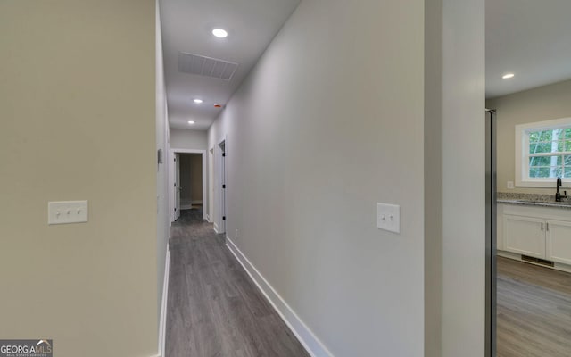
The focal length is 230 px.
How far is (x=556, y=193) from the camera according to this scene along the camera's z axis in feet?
11.4

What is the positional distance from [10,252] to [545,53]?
5.05 meters

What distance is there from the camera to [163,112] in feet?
9.61

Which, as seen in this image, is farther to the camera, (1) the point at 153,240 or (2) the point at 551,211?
(2) the point at 551,211

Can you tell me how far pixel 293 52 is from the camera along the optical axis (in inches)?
80.9

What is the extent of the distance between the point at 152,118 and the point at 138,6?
71 cm

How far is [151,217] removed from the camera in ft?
5.08

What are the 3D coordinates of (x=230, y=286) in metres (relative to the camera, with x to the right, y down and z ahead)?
(-0.67, 1.31, 2.83)

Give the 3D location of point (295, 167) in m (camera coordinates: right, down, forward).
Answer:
(0.09, -0.10, 2.04)

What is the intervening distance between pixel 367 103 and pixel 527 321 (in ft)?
8.54

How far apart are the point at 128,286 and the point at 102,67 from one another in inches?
54.4

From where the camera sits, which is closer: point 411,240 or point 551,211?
point 411,240

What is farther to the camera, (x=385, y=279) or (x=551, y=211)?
(x=551, y=211)

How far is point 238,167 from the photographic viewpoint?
3.67 m

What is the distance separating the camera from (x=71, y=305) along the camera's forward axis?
4.49ft

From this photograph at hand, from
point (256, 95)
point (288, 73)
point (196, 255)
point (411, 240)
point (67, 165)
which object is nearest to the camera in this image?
point (411, 240)

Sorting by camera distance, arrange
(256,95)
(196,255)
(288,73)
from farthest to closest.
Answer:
(196,255), (256,95), (288,73)

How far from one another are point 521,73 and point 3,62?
521 cm

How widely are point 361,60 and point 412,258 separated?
105 cm

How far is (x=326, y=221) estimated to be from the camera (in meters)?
1.61

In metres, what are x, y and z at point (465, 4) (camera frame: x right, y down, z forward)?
(0.84, -0.81, 1.08)

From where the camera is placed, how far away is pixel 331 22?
5.05 ft

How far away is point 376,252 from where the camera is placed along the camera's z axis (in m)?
1.21
